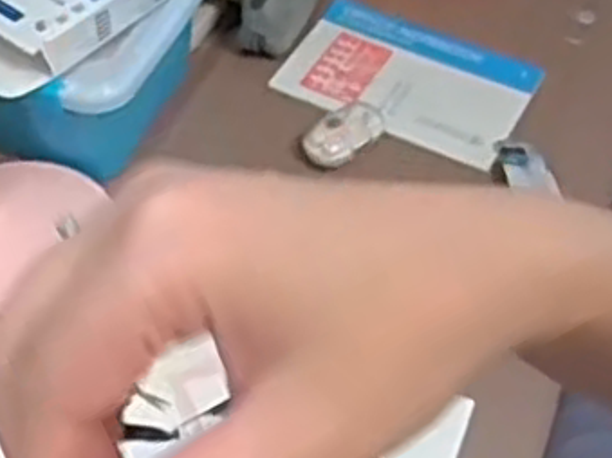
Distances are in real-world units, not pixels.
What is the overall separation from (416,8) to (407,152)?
0.197 meters

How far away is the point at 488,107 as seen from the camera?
92.0 cm

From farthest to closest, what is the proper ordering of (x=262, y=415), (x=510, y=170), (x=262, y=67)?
(x=262, y=67) > (x=510, y=170) > (x=262, y=415)

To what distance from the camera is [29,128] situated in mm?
826

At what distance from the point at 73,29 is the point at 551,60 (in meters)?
0.434

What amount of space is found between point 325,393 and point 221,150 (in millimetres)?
636

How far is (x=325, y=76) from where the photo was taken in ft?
3.062

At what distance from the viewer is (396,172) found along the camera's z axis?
0.857 m

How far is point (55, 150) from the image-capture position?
82.2 cm

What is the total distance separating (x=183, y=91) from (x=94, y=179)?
118 millimetres

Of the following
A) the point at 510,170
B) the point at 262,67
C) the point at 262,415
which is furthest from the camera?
the point at 262,67

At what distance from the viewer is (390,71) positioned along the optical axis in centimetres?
93.5

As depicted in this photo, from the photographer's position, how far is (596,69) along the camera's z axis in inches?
38.09

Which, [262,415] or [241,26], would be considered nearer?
[262,415]

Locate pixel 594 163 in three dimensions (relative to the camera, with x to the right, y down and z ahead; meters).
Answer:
(0.230, -0.052, 0.896)

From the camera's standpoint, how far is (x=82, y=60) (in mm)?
772

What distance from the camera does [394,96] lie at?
0.909 metres

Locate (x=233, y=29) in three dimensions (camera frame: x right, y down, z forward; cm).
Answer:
(-6.3, -17.4, 96.4)

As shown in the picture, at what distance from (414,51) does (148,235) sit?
783 millimetres

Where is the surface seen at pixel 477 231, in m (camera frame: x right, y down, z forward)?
(0.036, 0.001, 0.234)

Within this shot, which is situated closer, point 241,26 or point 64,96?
point 64,96

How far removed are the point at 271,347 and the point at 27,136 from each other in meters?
0.656

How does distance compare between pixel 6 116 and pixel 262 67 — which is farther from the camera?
pixel 262 67
